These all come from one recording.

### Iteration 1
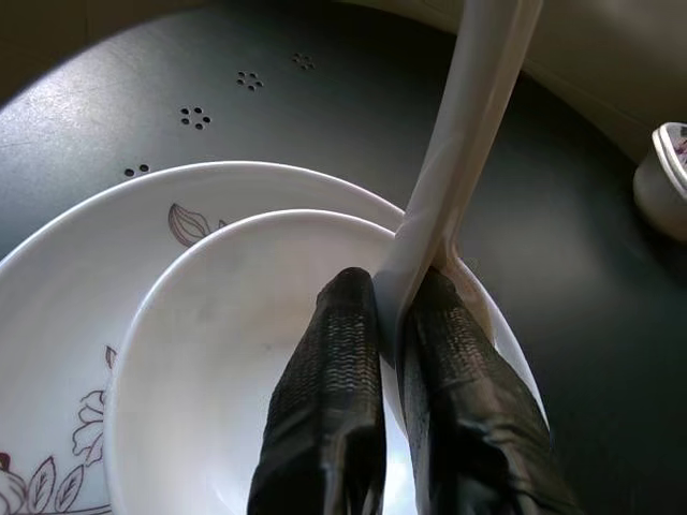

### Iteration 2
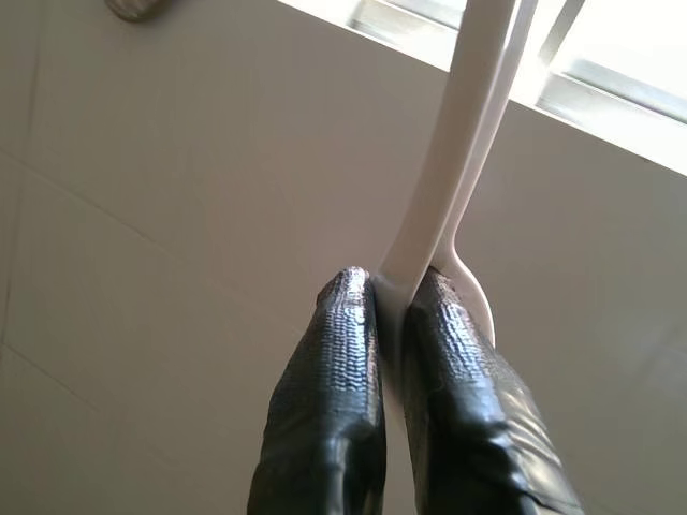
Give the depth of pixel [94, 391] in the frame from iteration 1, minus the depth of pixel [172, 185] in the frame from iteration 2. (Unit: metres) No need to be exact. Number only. -0.24
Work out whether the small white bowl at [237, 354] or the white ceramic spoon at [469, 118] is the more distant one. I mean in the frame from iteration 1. small white bowl
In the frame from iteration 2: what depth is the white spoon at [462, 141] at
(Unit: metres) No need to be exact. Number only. 0.07
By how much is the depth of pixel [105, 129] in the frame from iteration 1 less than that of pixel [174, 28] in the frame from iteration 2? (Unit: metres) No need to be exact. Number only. 0.14
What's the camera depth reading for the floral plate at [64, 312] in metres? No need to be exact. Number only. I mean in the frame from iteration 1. 0.14
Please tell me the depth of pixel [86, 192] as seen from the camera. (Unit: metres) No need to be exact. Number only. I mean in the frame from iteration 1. 0.18
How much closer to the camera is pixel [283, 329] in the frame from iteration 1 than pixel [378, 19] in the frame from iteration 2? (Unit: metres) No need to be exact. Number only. 0.21
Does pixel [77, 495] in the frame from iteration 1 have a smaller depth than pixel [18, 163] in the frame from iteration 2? yes
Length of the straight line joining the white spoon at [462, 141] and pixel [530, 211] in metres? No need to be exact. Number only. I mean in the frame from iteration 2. 0.24
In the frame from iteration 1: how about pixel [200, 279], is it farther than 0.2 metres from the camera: no
